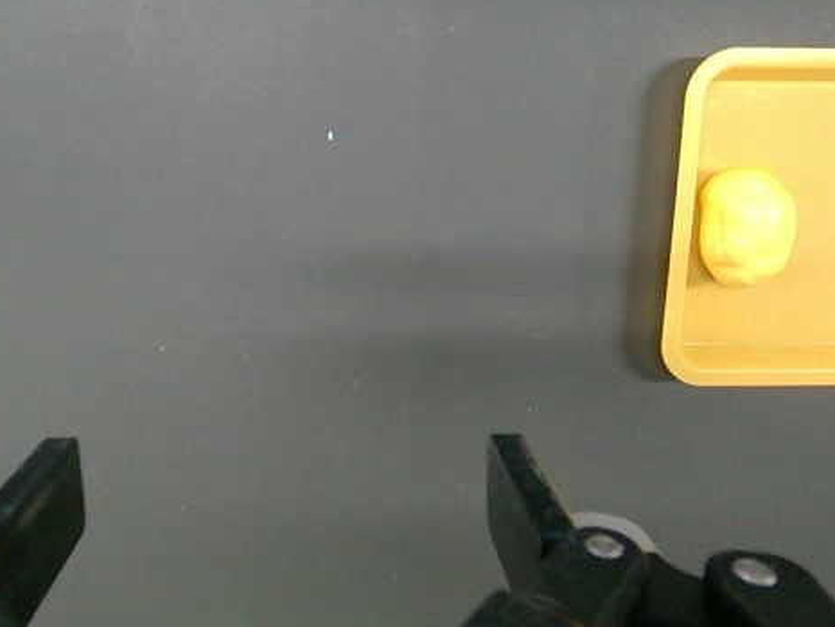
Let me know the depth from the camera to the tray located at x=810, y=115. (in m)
0.541 m
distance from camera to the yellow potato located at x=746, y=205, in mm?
503 mm
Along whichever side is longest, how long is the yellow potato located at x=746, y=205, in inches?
3.5 in
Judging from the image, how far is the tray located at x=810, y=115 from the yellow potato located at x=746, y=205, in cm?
11.0 cm
